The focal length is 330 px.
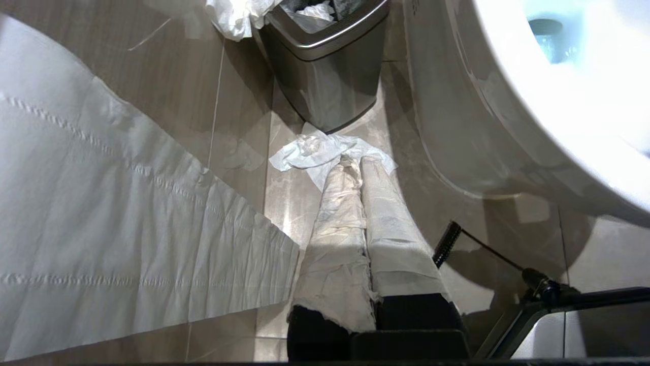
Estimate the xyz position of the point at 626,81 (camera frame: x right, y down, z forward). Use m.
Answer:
(0.397, -0.143, 0.438)

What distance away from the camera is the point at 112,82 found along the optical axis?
0.882ft

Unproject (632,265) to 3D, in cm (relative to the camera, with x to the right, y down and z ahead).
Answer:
(56.7, 14.2, 61.3)

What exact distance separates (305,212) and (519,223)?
0.425 meters

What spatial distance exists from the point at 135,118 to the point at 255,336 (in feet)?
2.049

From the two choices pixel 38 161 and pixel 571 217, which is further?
pixel 571 217

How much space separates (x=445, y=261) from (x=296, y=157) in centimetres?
37.1

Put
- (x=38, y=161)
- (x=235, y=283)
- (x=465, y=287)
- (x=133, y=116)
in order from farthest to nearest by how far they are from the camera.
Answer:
(x=465, y=287) > (x=235, y=283) > (x=133, y=116) > (x=38, y=161)

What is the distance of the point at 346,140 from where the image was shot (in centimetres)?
71.9

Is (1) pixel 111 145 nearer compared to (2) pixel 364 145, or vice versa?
(1) pixel 111 145

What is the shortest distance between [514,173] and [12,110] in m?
0.441

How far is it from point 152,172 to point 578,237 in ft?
2.425

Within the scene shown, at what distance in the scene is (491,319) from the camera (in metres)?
0.597

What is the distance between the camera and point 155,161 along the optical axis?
160 mm

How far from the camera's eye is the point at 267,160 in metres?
0.740

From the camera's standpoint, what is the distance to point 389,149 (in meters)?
0.719

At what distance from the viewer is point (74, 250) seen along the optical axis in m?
0.118

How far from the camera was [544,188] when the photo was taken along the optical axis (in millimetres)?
358

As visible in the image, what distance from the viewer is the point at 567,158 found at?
0.276m

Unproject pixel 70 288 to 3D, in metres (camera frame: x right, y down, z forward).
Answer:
(-0.092, 0.036, 0.117)

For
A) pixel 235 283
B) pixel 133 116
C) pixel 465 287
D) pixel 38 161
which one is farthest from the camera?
pixel 465 287

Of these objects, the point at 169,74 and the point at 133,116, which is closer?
the point at 133,116

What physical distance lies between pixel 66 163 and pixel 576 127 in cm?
34.5
